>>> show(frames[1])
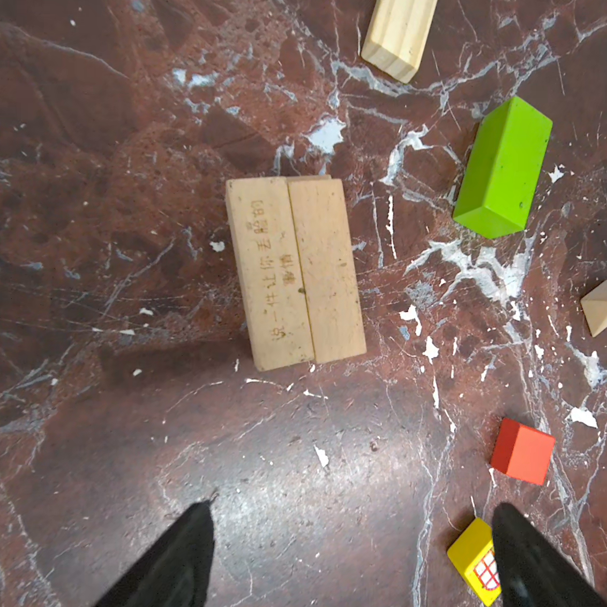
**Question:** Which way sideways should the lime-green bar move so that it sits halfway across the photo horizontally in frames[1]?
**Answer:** left

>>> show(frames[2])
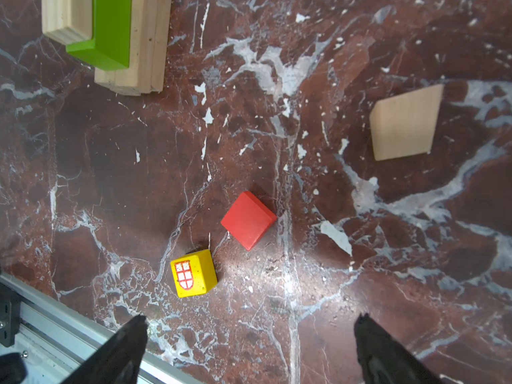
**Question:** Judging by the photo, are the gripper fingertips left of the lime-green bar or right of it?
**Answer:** right

